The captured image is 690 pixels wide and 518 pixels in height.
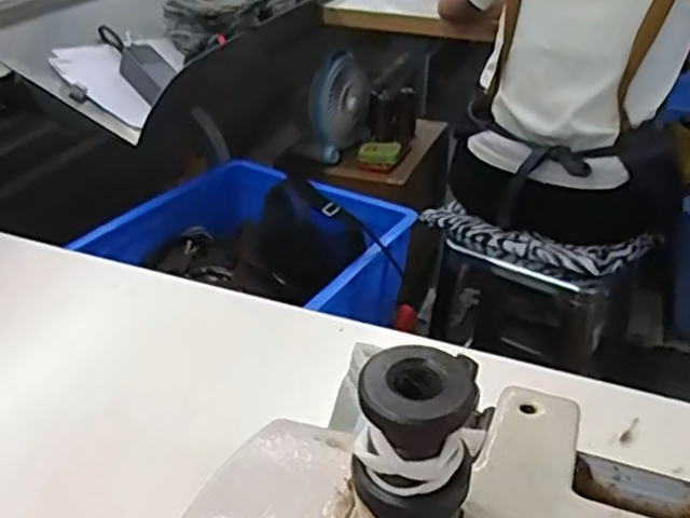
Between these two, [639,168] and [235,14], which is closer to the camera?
[639,168]

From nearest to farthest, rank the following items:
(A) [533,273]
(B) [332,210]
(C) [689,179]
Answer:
(B) [332,210]
(A) [533,273]
(C) [689,179]

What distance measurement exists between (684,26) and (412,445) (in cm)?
113.3

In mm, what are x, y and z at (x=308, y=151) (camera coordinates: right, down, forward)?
(-87, -260, 1674)

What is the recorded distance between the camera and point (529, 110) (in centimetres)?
110.1

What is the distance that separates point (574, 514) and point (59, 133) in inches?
82.15

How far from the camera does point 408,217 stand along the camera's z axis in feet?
3.525

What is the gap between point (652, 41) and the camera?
3.377 ft

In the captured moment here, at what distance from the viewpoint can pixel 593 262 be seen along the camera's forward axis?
109.3 centimetres

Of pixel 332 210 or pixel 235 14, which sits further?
pixel 235 14

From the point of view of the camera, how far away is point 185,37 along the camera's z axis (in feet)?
4.113

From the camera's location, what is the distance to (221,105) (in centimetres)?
152.9

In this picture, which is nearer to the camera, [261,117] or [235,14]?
[235,14]

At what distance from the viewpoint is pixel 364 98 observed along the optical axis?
5.570 feet

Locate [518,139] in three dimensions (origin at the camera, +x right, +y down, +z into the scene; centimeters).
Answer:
(28.2, -19.4, 112.8)

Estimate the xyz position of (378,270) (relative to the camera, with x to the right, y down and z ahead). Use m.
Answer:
(0.051, 0.017, 1.029)

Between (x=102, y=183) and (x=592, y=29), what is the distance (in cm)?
95.6

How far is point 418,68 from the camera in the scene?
2.746m

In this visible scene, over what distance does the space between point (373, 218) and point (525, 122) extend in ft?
0.951

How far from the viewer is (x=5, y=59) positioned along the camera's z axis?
1.132 m

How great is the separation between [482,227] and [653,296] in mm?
705

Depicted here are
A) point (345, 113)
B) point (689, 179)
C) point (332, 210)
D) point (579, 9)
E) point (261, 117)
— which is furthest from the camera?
point (261, 117)

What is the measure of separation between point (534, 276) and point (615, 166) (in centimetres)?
22.3
